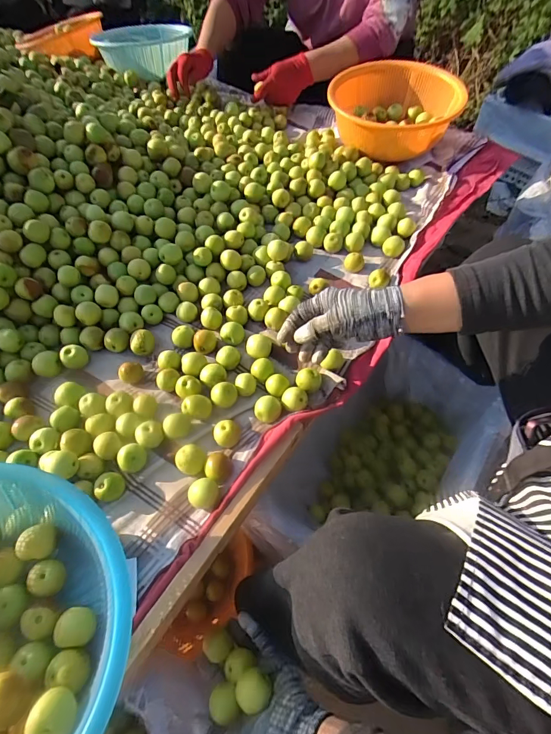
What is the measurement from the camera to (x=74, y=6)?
134.6 centimetres

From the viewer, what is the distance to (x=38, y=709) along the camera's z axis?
0.283 m

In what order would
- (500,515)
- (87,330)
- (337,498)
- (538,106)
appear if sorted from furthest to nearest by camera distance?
(538,106), (337,498), (87,330), (500,515)

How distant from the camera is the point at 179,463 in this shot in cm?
42.4

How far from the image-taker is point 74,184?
0.598 m

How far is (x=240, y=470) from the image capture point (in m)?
0.431

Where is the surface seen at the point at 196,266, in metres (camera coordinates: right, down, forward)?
(-0.128, -0.162, 0.609)

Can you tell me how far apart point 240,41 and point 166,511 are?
1189mm

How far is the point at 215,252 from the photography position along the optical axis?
61.7 cm

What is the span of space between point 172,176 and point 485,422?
2.246 ft

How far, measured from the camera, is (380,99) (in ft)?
2.925

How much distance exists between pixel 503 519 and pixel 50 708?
1.295 ft

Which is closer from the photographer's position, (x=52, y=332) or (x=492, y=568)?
(x=492, y=568)

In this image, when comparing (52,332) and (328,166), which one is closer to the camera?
(52,332)

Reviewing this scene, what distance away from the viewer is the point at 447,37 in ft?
6.155

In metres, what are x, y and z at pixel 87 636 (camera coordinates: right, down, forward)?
(-0.171, 0.245, 0.337)

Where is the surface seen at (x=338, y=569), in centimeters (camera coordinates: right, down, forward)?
(4.7, 15.2, 28.4)

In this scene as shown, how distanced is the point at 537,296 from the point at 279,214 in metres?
0.465

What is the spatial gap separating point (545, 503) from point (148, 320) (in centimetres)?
52.7

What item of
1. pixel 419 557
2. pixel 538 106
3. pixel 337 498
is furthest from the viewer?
pixel 538 106

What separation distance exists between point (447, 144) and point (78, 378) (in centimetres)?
84.4

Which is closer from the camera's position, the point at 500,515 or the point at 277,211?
the point at 500,515

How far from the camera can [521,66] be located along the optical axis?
1353 millimetres
